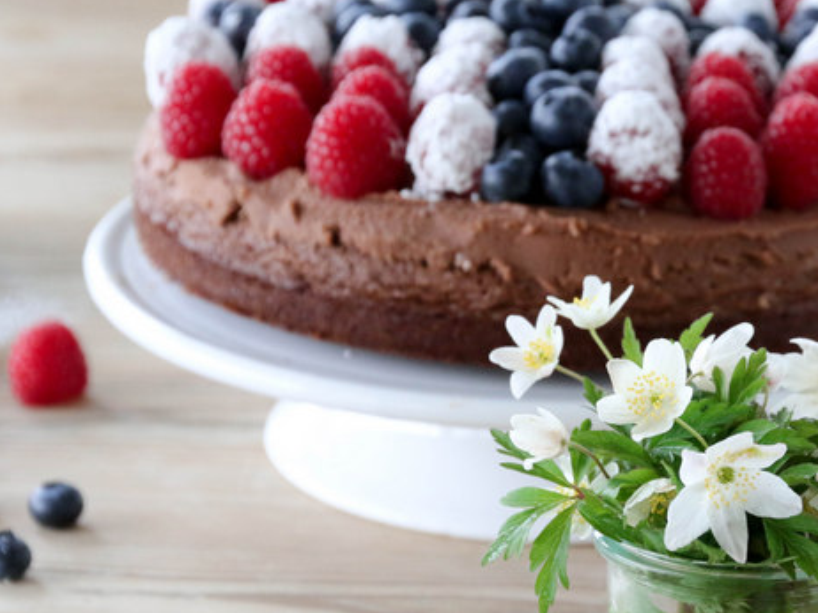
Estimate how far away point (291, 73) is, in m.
0.920
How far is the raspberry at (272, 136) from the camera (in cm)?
90.1
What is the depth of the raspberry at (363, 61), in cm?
92.5
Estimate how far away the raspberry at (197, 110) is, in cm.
91.7
